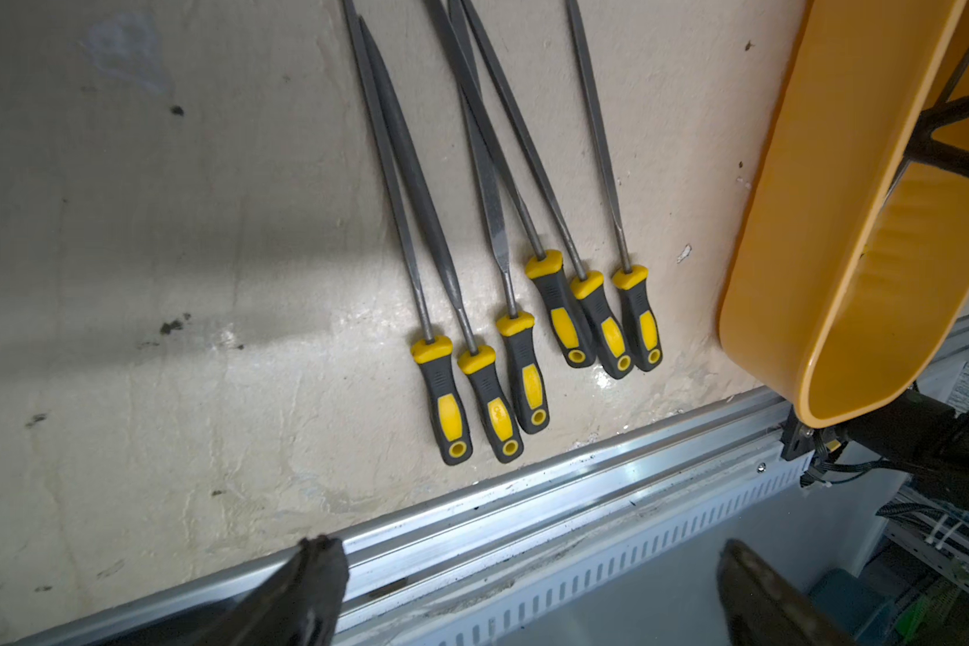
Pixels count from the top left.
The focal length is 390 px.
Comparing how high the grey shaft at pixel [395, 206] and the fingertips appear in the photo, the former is higher.
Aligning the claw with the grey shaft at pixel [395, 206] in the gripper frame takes 4.8 cm left and 6.5 cm up.
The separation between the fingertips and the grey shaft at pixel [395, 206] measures 11.3 cm.
